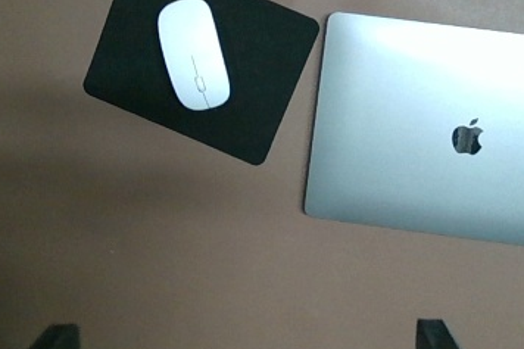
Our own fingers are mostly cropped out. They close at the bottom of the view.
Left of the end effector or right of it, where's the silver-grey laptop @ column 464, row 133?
right
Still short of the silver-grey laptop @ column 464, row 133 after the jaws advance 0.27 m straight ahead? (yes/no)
yes
